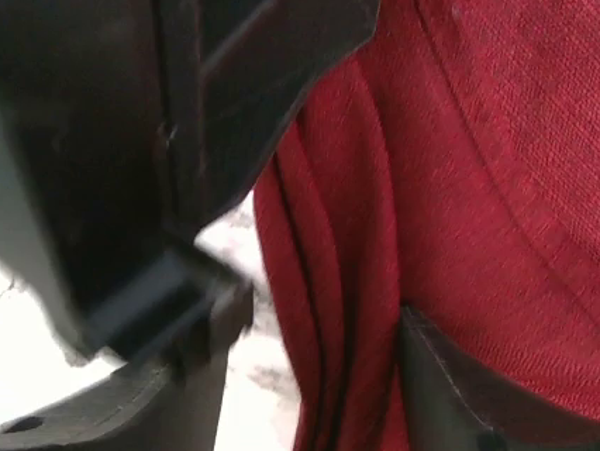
### Could you estimate how far point (407, 42) is from the camera?
13.5 centimeters

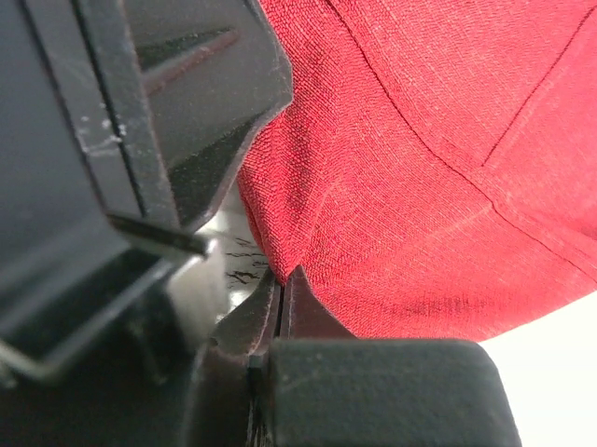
### Could you estimate how far point (352, 311) is from the camera?
16.9 centimeters

